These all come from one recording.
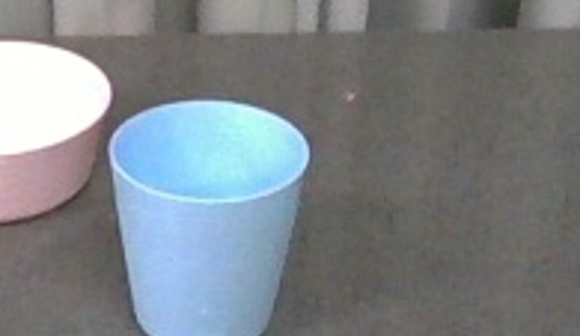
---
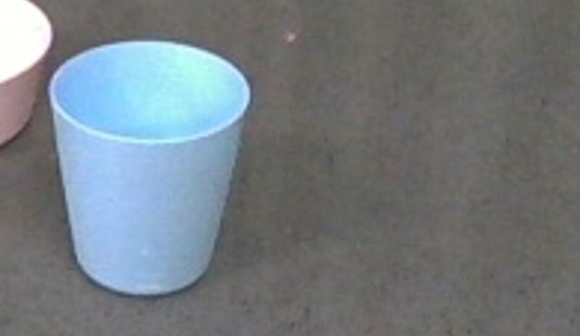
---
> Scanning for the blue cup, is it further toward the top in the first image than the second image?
no
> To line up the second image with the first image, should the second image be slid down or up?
down
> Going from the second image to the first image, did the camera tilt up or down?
up
